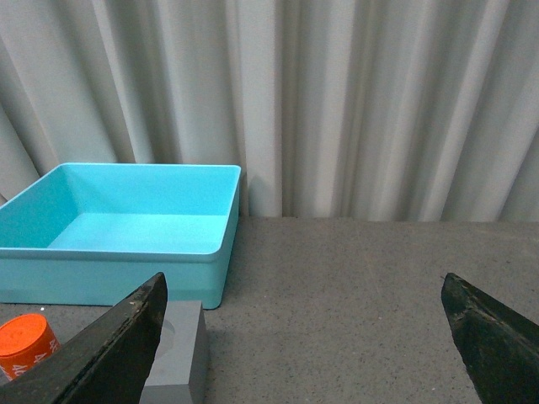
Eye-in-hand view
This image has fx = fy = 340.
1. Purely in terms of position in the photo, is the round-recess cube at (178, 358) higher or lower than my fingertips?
In the photo, the round-recess cube at (178, 358) appears lower than the fingertips.
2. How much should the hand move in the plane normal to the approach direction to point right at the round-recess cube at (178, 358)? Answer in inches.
You'd move 3.4 inches left and 7.4 inches down.
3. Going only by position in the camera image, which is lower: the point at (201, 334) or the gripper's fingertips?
The point at (201, 334) is lower in the camera image.
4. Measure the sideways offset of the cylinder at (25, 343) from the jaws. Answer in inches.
Roughly 8.8 inches left.
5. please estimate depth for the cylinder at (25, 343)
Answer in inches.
The cylinder at (25, 343) sits about 11.5 inches away.
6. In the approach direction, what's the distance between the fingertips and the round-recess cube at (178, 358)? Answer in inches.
4.2 inches or so.
